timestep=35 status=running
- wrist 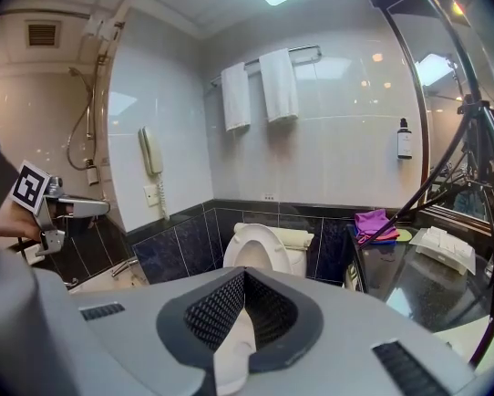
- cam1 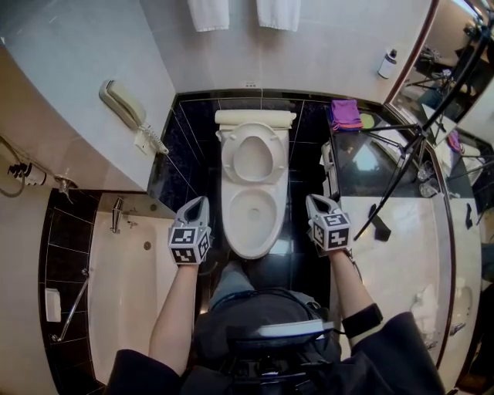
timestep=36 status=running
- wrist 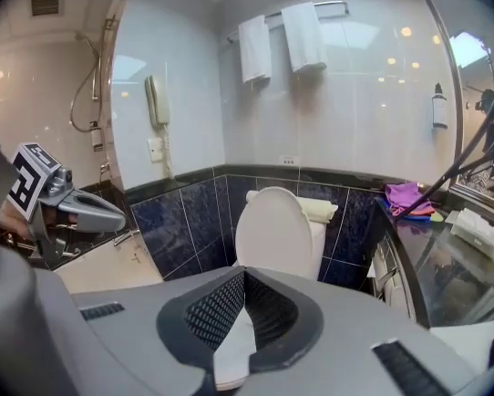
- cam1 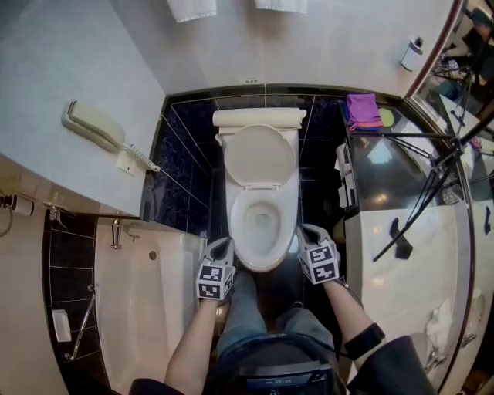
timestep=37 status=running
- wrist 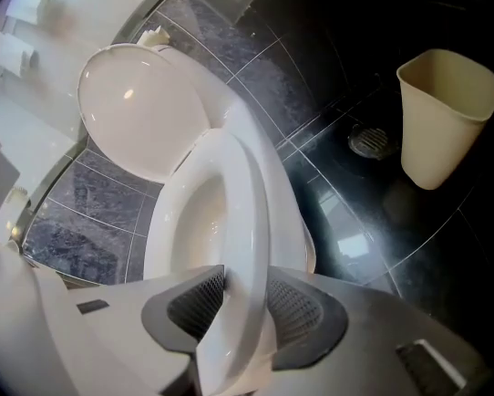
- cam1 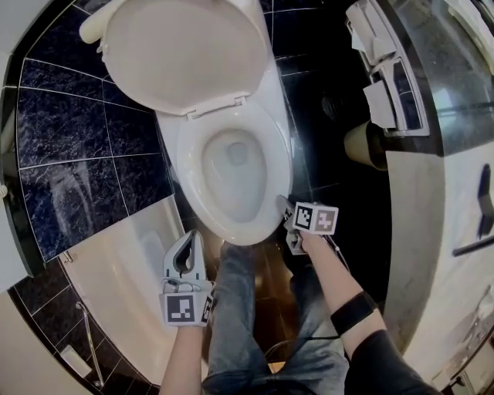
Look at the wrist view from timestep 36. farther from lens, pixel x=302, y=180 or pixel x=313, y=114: Pixel x=302, y=180.
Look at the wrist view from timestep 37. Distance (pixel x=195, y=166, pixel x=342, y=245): 0.485 meters.
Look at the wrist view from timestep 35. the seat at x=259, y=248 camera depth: 0.597 meters.
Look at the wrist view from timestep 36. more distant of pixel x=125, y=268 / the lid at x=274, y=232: Pixel x=125, y=268.
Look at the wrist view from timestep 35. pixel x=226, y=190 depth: 0.872 meters.
